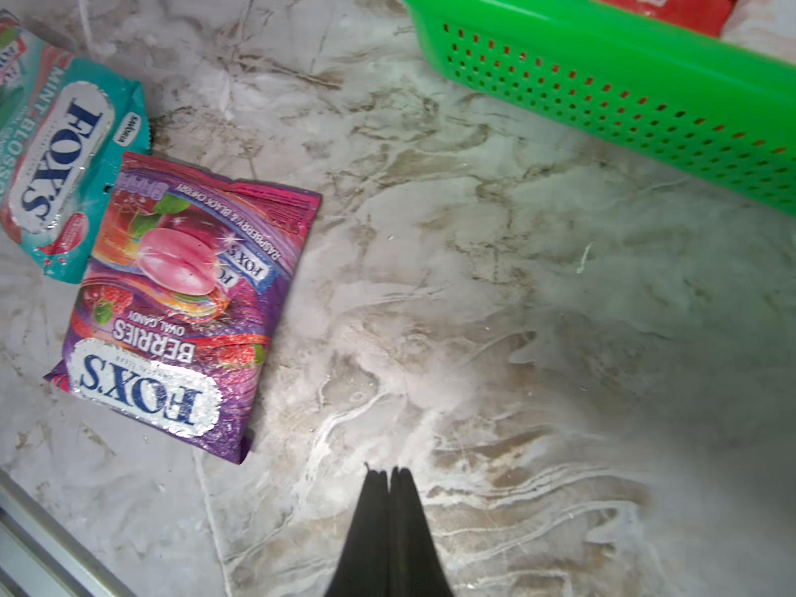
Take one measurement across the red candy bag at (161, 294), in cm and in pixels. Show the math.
Physical span ≈ 12.2 cm
Edge pixels: (85, 272), (274, 327)
Apparent span = √((274 − 85)² + (327 − 272)²) = 197 px
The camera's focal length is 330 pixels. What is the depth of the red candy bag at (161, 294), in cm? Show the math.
Distance = focal length × physical span / apparent span = 330 × 12.2 / 197 = 20.4 cm
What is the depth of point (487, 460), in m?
0.188
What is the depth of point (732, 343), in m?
0.173
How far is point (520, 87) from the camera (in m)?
0.176
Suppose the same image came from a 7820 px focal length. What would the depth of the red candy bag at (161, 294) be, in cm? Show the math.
Distance = focal length × physical span / apparent span = 7820 × 12.2 / 197 = 484.3 cm
